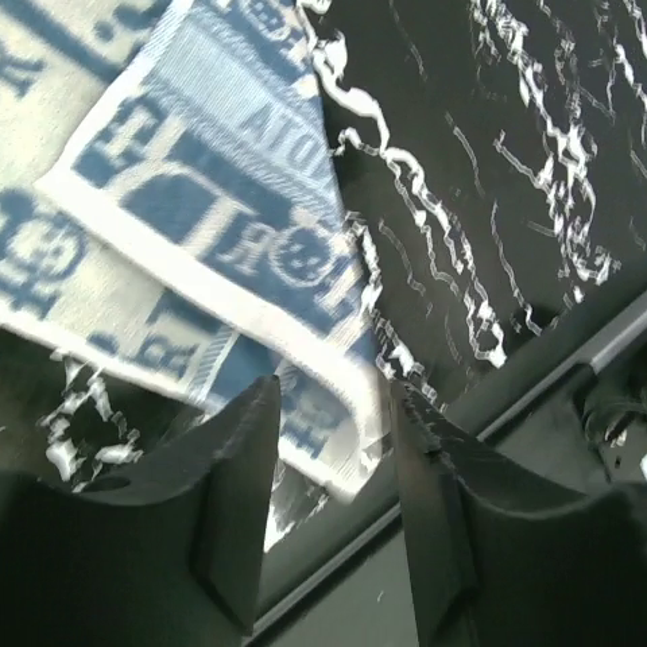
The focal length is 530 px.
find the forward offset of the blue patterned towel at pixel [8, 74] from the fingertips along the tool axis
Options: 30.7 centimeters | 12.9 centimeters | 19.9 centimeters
12.9 centimeters
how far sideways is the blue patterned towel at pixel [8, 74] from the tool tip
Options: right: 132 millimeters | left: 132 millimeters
left: 132 millimeters
